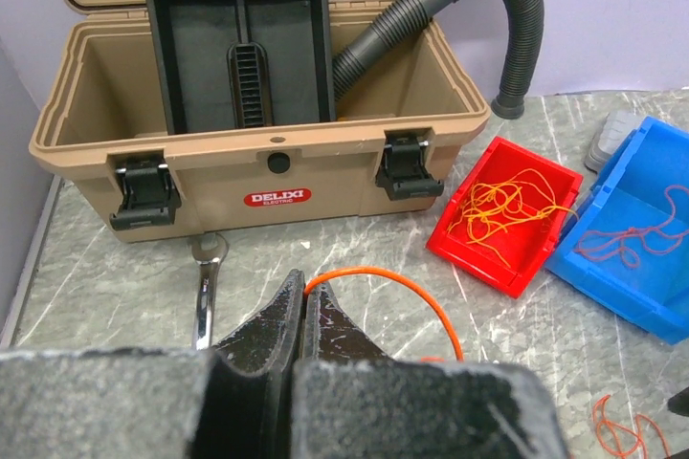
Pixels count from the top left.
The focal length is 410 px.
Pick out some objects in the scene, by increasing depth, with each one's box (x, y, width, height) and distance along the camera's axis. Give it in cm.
tan toolbox: [30, 0, 460, 242]; 48.7 cm
black plastic tray: [147, 0, 188, 135]; 49.9 cm
black corrugated hose: [333, 0, 211, 119]; 50.2 cm
silver wrench: [191, 233, 38, 117]; 51.1 cm
red plastic bin: [426, 137, 157, 161]; 53.5 cm
yellow string: [448, 168, 128, 99]; 56.5 cm

